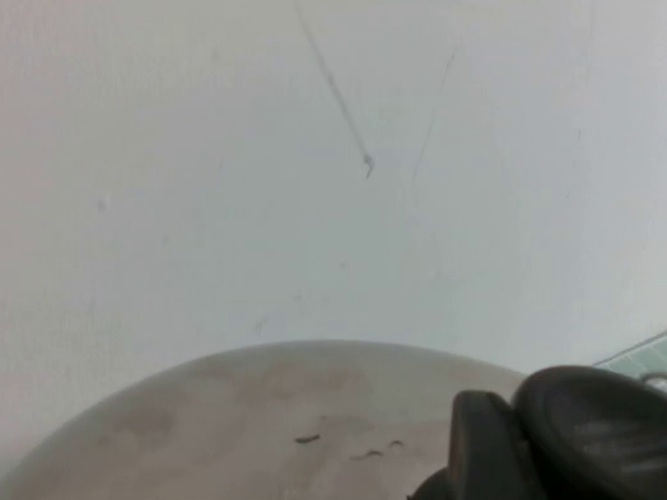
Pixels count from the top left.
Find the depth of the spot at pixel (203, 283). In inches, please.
13.6 in

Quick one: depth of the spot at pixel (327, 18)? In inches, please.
12.3 in

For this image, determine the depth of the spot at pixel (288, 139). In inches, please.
13.0 in

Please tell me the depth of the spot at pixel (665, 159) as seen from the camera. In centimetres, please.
57.0 cm

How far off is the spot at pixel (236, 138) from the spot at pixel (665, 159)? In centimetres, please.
37.8 cm

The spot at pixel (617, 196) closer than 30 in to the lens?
Yes

